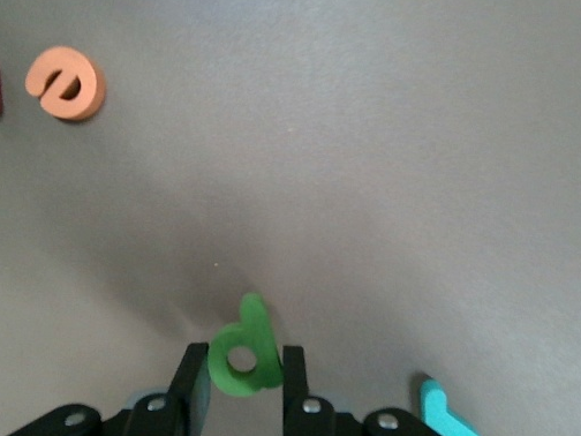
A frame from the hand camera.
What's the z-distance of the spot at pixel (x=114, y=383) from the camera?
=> Somewhere near 18.7 cm.
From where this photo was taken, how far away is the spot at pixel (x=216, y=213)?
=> The spot at pixel (x=216, y=213) sits about 17.7 cm away.
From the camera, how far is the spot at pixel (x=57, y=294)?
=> It's roughly 18.2 cm from the lens.
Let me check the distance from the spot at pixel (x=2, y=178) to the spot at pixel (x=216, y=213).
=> Just about 8.8 cm.
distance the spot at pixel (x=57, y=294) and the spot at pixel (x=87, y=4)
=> Just about 11.7 cm.
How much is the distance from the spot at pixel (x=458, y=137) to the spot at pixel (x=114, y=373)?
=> Best guess: 17.0 cm.
